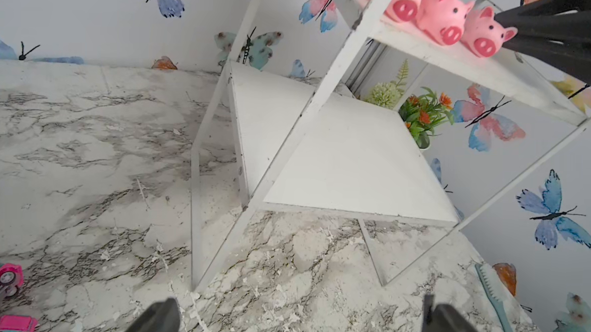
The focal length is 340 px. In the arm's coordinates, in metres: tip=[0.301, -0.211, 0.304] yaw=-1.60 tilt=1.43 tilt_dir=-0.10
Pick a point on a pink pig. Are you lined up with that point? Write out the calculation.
Pink pig: at (488, 32)
Spot straight below the gripper: below the image
Offset right in the image ≈ 0.115 m
Offset up in the image ≈ 0.179 m
Image right, in the arm's axes = (cos(yaw), sin(yaw)) = (cos(-1.60), sin(-1.60)) = (-0.029, -1.000)
Image up, in the arm's axes = (-sin(yaw), cos(yaw)) = (1.000, -0.029)
Move = offset right × image right + offset up × image up = 0.115 × (-0.029, -1.000) + 0.179 × (1.000, -0.029) = (0.176, -0.120) m
New position = tip + move = (0.301, -0.211) + (0.176, -0.120) = (0.477, -0.331) m
Length of the move = √(0.176² + (-0.120)²) = 0.213 m
Lined up (within 0.02 m)? 0.213 ≥ 0.02, so no
